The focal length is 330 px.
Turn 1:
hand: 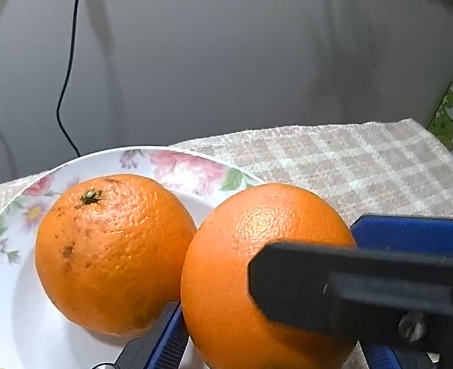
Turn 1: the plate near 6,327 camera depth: 116 millimeters.
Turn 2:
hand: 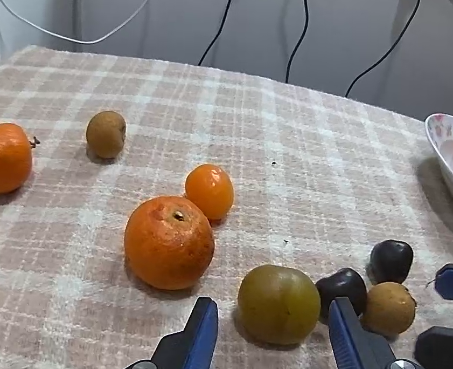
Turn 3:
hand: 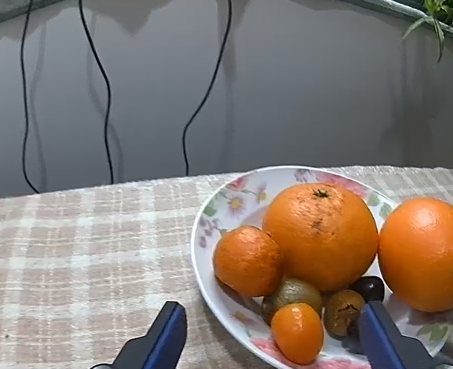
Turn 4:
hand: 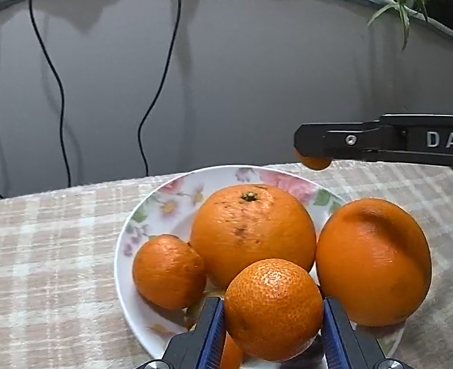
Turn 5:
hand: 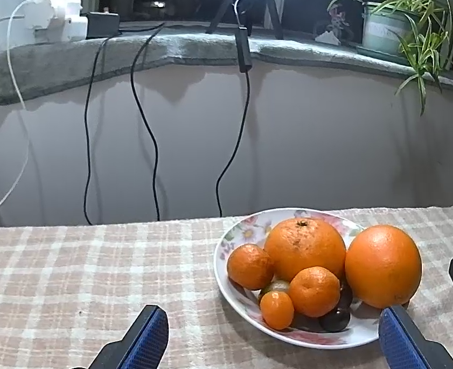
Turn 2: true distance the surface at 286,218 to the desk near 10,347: 149 millimeters.
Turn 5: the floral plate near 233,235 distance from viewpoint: 310 millimeters.
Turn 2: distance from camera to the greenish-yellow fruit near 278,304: 112 millimeters.
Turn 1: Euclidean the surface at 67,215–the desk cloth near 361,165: 236 millimeters.
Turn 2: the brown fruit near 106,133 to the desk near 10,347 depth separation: 78 millimeters.
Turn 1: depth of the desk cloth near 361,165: 270 millimeters.
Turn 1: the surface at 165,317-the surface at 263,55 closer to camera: The surface at 165,317.
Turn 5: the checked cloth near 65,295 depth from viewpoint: 264 millimeters.
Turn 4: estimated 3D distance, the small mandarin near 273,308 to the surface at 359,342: 28 millimeters.
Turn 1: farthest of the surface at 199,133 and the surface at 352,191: The surface at 199,133.
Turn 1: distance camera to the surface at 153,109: 424 millimeters.
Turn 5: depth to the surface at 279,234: 271 millimeters.
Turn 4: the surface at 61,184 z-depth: 450 millimeters.
